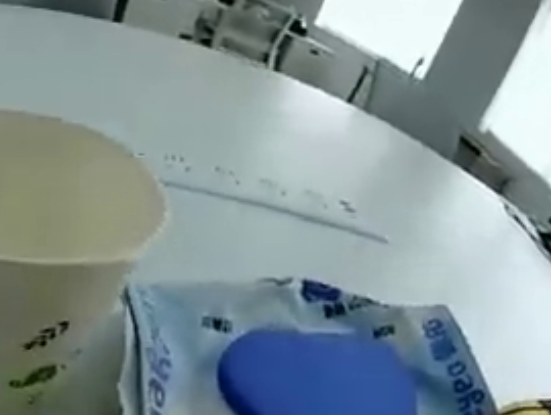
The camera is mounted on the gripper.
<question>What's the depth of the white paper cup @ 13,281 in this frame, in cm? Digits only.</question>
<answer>6.6</answer>
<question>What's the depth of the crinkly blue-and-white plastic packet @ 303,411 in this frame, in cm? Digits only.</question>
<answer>15.7</answer>
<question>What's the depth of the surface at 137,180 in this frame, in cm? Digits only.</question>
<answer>10.8</answer>
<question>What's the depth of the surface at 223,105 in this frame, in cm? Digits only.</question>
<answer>48.9</answer>
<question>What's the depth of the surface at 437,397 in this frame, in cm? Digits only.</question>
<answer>21.1</answer>
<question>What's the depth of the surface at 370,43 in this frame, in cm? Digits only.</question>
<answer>360.0</answer>
